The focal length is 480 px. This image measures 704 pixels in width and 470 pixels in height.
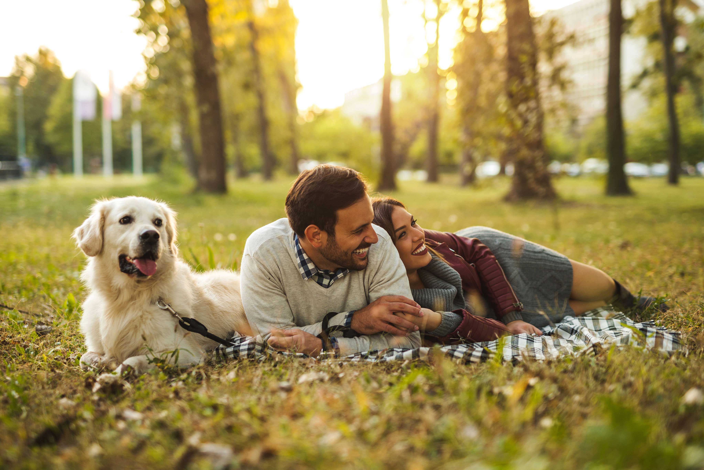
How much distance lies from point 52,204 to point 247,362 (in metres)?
13.6

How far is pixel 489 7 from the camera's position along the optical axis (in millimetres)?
11117

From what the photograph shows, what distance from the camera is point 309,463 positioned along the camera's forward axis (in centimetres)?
178

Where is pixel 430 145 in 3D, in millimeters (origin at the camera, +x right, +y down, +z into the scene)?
(5212, -5939, 31812)

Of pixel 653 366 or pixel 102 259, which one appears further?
pixel 102 259

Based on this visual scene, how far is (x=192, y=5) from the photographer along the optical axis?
1420 cm

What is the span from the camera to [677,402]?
2.14 m

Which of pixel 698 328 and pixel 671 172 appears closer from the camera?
pixel 698 328

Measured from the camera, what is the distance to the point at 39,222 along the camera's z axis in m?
10.2

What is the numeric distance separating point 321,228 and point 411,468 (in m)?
1.77

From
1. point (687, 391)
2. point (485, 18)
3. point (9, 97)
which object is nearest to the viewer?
point (687, 391)

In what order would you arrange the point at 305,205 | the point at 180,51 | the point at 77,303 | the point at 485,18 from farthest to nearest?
the point at 180,51, the point at 485,18, the point at 77,303, the point at 305,205

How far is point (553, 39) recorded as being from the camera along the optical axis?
28.3ft

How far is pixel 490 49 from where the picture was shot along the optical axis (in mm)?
11578

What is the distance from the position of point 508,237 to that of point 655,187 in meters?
22.8

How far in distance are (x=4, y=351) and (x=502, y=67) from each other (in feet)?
36.9

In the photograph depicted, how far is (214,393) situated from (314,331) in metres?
0.95

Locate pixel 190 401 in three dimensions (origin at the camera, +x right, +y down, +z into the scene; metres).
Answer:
(-0.84, 0.87, 2.48)

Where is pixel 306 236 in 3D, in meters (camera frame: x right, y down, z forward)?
(-0.31, 0.01, 3.26)

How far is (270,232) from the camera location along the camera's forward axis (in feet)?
11.4

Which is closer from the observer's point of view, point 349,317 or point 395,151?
point 349,317

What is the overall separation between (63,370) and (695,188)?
25.5m

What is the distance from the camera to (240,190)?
65.4ft
